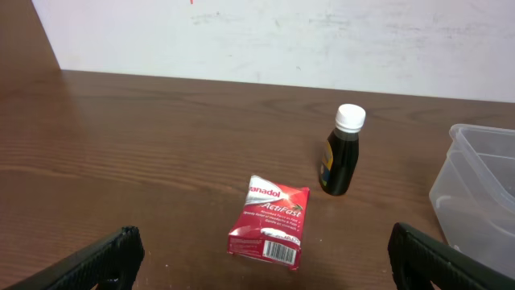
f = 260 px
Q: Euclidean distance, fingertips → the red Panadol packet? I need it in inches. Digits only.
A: 6.0
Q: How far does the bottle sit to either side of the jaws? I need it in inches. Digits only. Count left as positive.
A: -3.6
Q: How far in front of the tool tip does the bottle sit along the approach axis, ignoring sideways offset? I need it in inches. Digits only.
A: 7.3
